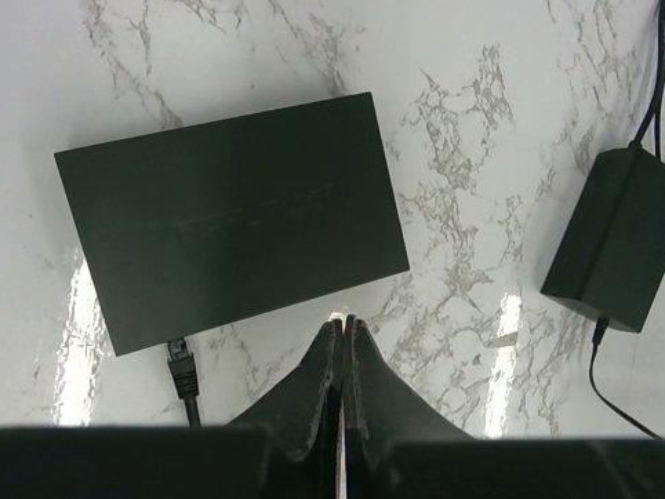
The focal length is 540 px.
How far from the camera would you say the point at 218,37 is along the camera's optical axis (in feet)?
0.956

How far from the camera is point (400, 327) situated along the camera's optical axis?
328 millimetres

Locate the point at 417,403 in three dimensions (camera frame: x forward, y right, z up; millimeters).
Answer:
(90, 14, -26)

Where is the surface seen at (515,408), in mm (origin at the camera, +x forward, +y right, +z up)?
(352, 121, -106)

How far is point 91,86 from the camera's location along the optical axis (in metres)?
0.275

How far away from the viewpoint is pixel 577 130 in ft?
1.171

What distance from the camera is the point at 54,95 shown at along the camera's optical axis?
0.889 ft

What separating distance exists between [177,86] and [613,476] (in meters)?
0.291

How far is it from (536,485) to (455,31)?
0.338 meters

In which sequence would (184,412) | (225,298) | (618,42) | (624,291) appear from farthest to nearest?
(618,42)
(624,291)
(184,412)
(225,298)

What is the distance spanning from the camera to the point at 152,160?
10.25 inches

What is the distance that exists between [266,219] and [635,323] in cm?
23.9

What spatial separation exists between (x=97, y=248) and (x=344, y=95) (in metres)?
0.144

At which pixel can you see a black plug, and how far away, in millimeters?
[180,363], 276 millimeters

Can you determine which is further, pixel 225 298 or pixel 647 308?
pixel 647 308

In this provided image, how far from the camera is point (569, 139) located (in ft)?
1.166

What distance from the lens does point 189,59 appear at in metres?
0.288

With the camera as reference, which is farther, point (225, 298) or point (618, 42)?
point (618, 42)
